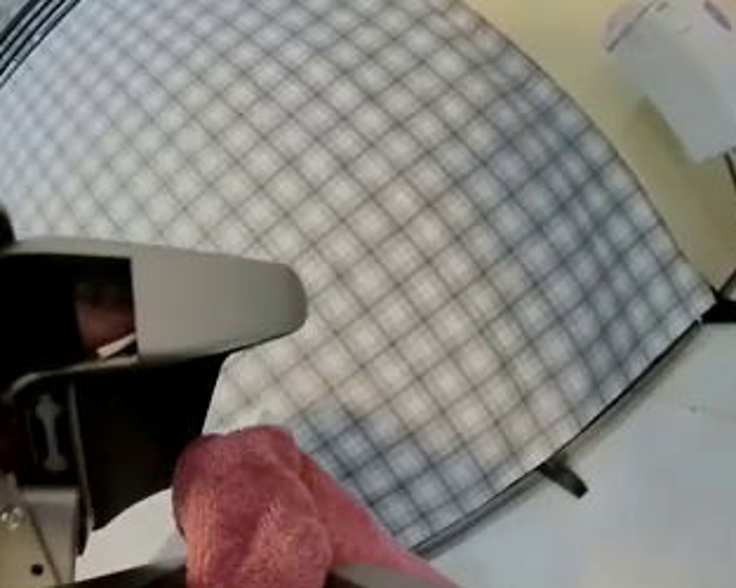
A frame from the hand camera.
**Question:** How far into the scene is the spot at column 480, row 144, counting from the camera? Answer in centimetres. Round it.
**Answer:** 71 centimetres

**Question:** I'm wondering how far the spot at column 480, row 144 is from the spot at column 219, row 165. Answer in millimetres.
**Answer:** 513 millimetres

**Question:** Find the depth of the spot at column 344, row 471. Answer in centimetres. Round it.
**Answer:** 63 centimetres

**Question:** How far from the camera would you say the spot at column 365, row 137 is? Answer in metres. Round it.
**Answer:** 0.70 metres

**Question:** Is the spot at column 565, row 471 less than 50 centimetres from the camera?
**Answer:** No

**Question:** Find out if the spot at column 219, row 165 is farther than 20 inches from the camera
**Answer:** Yes

